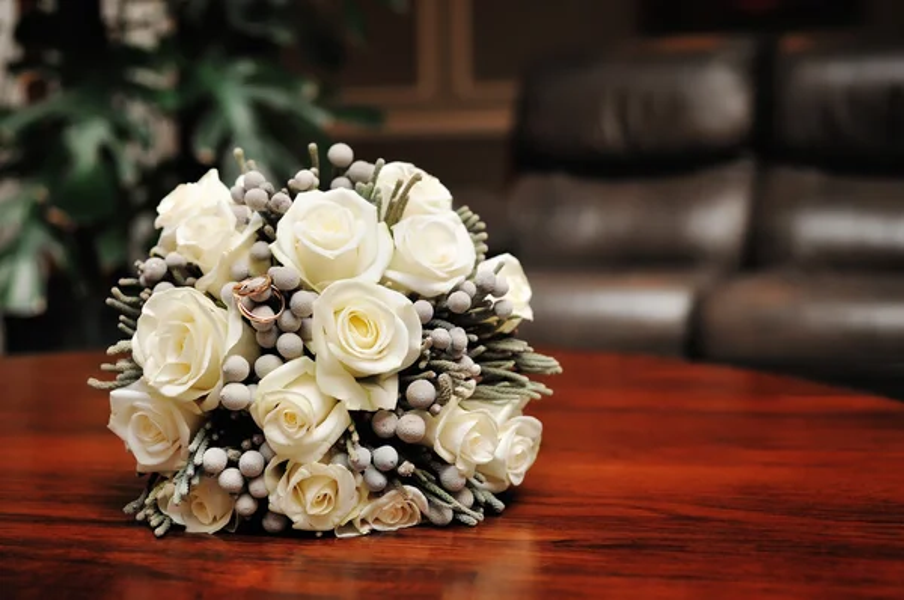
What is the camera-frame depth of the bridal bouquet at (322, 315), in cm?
64.3
